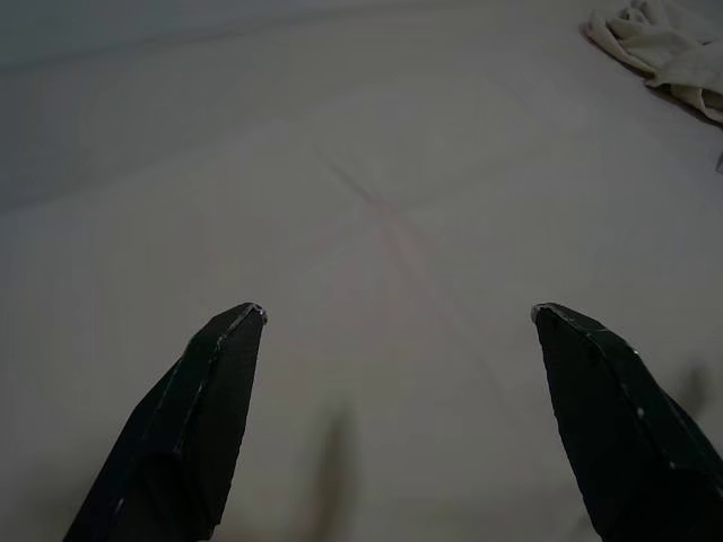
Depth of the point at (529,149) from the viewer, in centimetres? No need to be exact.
34
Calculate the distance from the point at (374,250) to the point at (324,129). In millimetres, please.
115
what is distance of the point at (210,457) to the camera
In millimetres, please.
74
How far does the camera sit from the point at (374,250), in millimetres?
269
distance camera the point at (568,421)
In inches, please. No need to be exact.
3
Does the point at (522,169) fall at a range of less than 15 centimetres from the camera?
no
